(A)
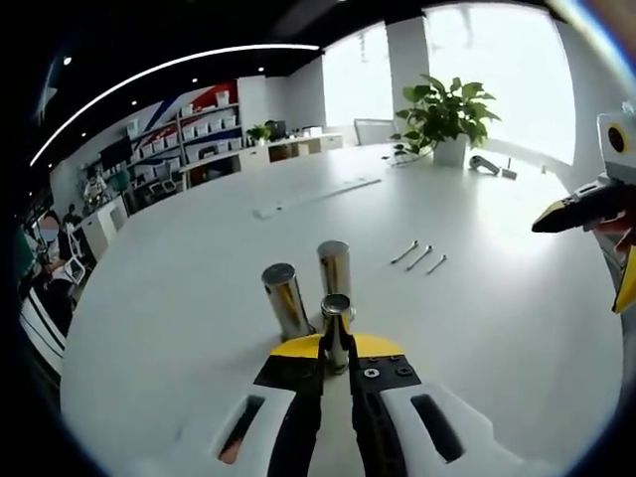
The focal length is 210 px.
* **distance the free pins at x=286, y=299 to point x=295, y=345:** 3 centimeters
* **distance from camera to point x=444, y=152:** 64 centimeters
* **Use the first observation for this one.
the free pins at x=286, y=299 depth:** 11 centimeters
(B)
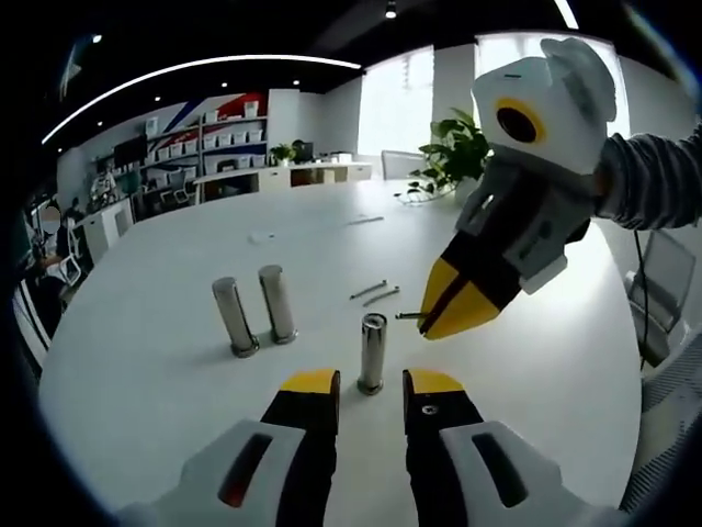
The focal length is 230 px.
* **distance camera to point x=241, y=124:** 373 centimeters
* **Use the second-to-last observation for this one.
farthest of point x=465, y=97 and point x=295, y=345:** point x=465, y=97
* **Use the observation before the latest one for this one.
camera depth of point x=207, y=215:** 40 centimeters
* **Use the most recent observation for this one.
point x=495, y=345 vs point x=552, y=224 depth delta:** 9 centimeters
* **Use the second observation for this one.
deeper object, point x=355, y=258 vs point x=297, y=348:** point x=355, y=258
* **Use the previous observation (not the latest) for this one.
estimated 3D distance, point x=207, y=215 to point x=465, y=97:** 89 centimeters
